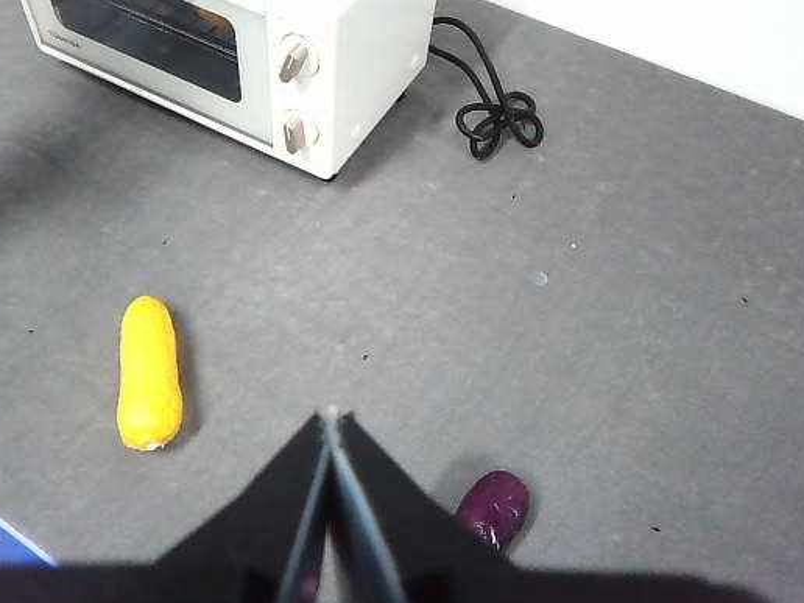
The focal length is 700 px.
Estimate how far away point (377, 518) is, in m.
0.09
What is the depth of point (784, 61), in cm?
74.5
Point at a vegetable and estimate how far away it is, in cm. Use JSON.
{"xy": [148, 405], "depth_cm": 50.3}
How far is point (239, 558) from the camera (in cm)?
7.9
